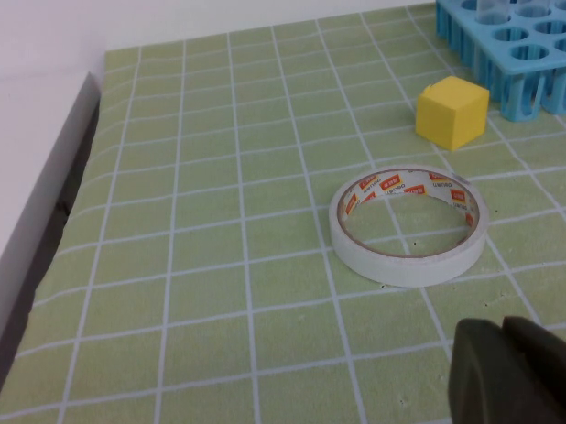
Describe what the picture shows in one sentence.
A roll of white tape and a yellow block sit on a green surface with white grid lines, with part of a blue rack at the top right and a dark gripper part at the bottom right.
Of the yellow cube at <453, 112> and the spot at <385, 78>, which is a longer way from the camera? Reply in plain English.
The farther one is the spot at <385, 78>.
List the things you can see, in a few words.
Roll of tape, yellow block, blue rack with holes, green mat with a white grid, dark gripper tip
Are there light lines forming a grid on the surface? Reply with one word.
Yes
